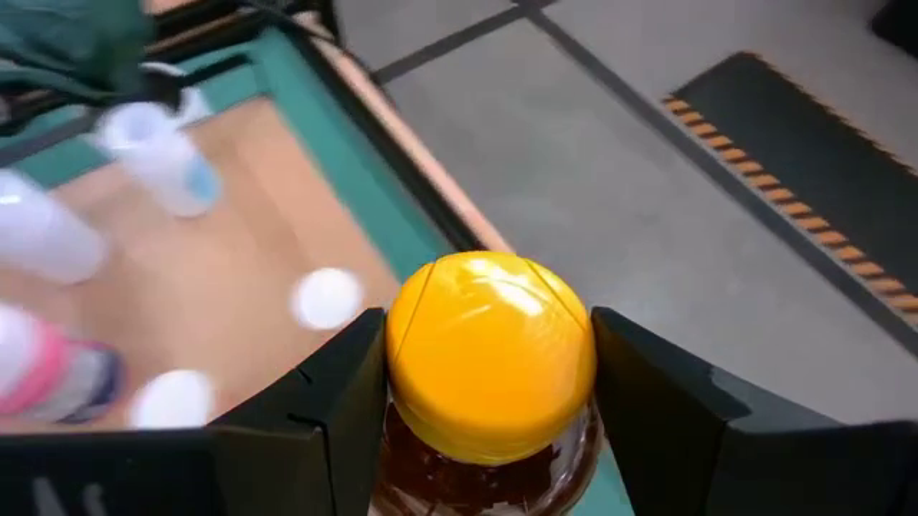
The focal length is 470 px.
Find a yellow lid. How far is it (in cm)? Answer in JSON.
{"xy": [489, 334], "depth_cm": 9.3}
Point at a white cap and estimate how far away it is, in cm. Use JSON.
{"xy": [174, 402], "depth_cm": 16.4}
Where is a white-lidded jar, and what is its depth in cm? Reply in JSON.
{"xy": [145, 141], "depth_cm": 22.2}
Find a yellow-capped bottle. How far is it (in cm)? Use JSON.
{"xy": [492, 437], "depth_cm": 8.6}
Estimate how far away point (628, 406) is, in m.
0.09
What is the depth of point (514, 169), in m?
1.49
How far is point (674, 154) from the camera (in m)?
1.53
